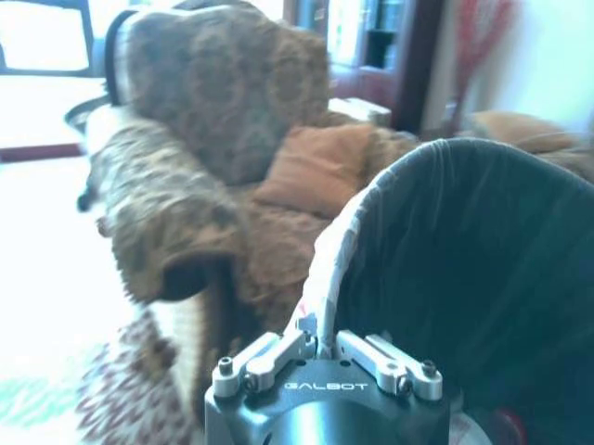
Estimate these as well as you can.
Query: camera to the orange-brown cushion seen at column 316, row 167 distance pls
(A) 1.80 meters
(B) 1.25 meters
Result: (B) 1.25 meters
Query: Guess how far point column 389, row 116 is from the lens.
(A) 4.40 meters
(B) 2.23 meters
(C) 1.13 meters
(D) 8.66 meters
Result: (B) 2.23 meters
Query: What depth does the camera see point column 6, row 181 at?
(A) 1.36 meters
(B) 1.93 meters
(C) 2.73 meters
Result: (B) 1.93 meters
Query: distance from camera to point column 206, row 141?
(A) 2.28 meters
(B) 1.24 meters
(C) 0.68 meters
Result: (B) 1.24 meters
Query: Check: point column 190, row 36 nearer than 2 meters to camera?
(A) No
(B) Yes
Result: (B) Yes
